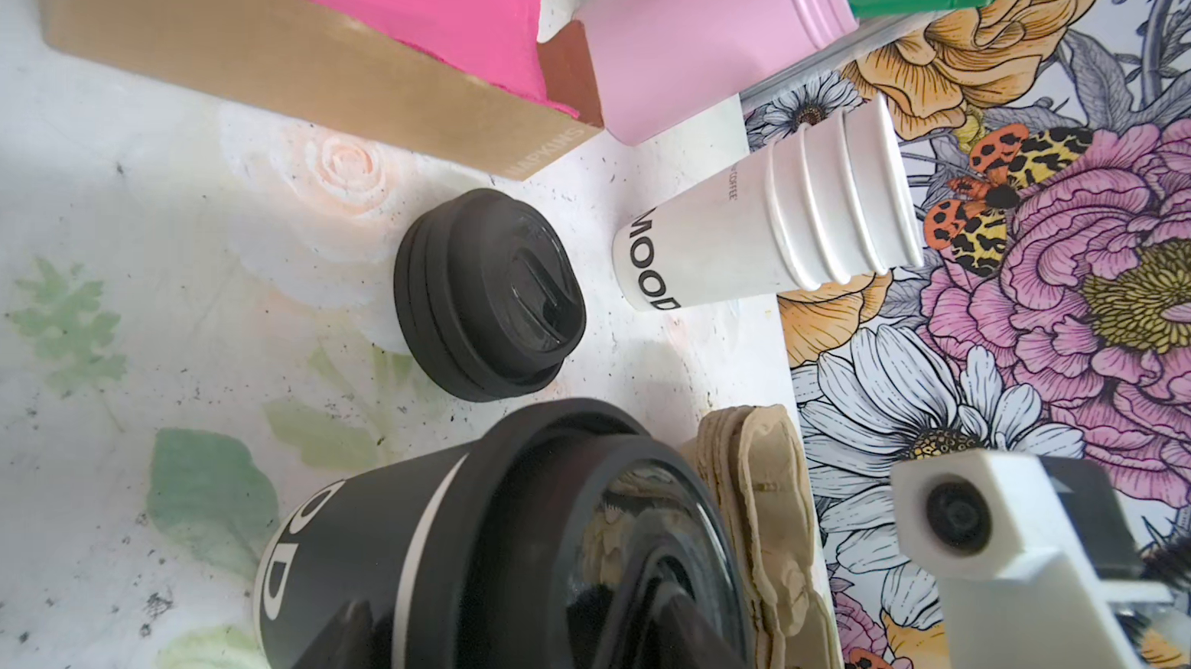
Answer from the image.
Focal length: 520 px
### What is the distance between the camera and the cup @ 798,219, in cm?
It's about 26.9 cm away.

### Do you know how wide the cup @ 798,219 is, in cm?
Roughly 7.3 cm.

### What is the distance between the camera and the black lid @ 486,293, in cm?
Around 19.8 cm.

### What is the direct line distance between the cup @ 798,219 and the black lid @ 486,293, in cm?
~17.9 cm

